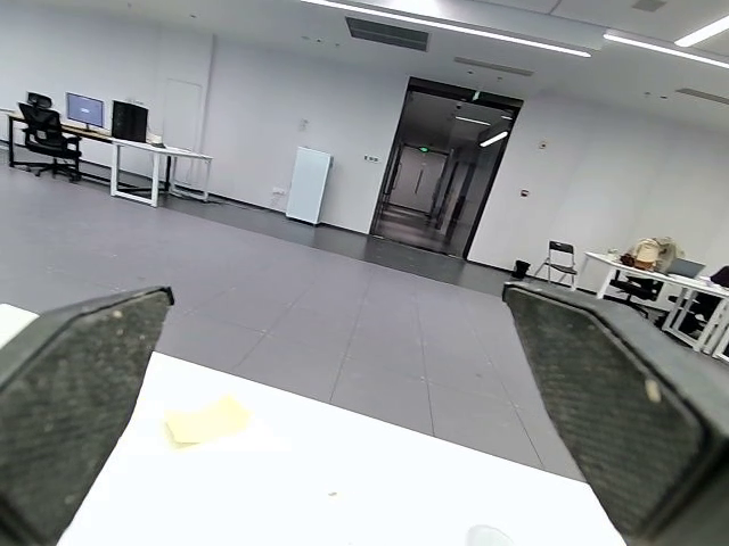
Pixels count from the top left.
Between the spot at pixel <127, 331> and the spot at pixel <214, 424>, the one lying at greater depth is the spot at pixel <214, 424>.
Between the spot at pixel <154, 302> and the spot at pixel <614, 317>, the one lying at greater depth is the spot at pixel <154, 302>.
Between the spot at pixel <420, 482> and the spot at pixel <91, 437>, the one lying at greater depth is the spot at pixel <420, 482>.
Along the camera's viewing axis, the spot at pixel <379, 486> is 370 millimetres out.
